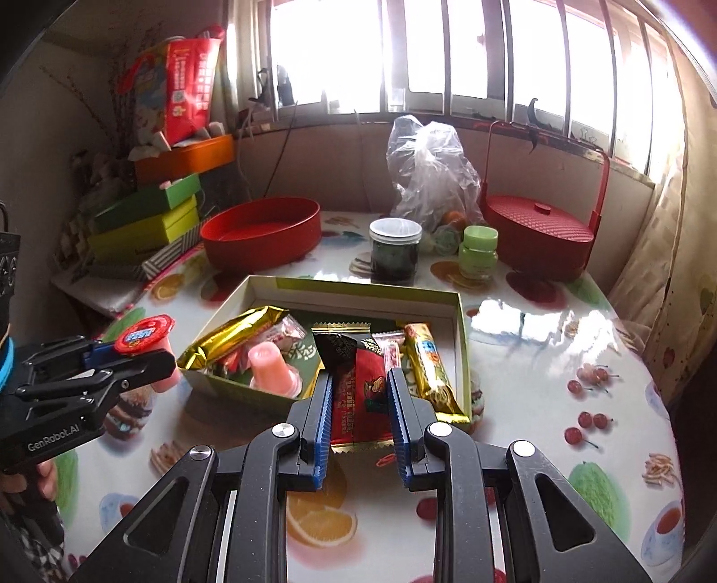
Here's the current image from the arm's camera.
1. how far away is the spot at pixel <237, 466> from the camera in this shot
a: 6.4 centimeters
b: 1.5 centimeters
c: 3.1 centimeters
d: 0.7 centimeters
a
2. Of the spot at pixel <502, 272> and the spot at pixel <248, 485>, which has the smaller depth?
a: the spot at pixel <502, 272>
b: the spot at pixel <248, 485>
b
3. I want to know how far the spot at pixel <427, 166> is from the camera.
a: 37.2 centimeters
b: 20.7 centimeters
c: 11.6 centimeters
a
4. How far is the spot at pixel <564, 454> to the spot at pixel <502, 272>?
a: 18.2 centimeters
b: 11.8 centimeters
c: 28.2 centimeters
c
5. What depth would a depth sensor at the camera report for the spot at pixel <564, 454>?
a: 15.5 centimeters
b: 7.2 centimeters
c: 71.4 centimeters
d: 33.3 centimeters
a
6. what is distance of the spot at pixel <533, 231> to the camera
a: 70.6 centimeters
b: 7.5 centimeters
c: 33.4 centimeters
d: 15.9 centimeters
c
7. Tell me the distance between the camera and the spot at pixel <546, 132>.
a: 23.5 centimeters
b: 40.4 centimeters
b
